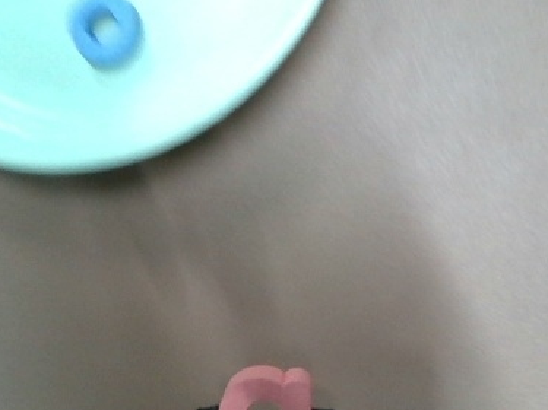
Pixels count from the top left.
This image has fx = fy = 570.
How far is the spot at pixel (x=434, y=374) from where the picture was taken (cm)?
approx. 19.3 centimeters
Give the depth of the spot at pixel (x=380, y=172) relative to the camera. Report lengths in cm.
approx. 19.5 centimeters
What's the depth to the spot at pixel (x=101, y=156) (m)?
approx. 0.183 meters
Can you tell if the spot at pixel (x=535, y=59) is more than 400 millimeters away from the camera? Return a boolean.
false
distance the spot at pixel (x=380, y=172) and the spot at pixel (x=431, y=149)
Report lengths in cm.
approx. 1.9 centimeters
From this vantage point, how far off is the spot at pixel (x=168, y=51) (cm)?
approx. 20.1 centimeters
